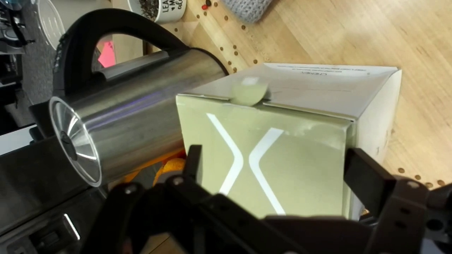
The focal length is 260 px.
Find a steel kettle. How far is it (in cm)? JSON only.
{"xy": [115, 118], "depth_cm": 29.3}
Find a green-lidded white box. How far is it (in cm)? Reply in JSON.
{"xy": [277, 118], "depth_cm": 17.7}
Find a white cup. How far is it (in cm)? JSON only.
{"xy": [168, 10], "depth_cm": 37.7}
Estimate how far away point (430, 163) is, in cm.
27.4
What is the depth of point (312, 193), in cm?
18.0
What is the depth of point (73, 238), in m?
1.83
